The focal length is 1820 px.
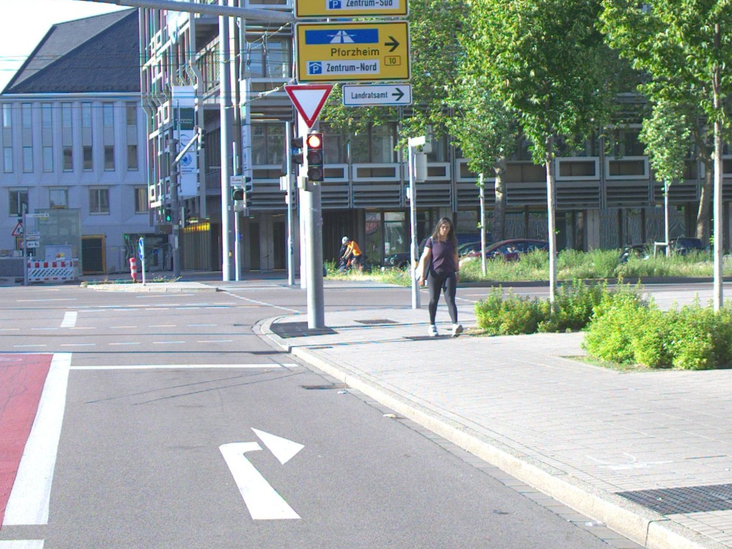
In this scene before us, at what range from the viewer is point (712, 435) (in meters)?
13.2

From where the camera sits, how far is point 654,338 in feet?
62.8

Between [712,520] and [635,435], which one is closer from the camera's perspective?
[712,520]

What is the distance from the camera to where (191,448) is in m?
13.8

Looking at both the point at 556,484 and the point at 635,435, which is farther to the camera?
the point at 635,435

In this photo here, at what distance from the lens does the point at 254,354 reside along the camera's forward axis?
25.3 meters

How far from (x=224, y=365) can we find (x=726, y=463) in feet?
39.3

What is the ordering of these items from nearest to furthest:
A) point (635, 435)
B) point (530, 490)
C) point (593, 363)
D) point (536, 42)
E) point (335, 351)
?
point (530, 490) < point (635, 435) < point (593, 363) < point (335, 351) < point (536, 42)

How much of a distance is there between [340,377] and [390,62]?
10555 mm

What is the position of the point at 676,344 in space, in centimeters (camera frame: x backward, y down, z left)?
(-1888, 73, -321)

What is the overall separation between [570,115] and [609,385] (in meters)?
10.1

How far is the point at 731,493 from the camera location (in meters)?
10.2

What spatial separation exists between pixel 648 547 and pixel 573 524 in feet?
2.62

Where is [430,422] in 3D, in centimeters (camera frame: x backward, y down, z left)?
(-1572, 127, -55)

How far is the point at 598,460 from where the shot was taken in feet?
39.5

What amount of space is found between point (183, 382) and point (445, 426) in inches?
229

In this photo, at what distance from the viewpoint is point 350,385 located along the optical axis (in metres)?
19.7

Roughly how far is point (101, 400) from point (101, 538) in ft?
28.1

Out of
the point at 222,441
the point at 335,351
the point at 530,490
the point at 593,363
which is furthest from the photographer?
the point at 335,351

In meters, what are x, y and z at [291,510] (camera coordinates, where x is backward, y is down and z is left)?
(-10.65, 1.37, 0.44)

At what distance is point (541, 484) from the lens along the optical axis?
38.3ft

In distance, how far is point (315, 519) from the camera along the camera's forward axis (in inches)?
403
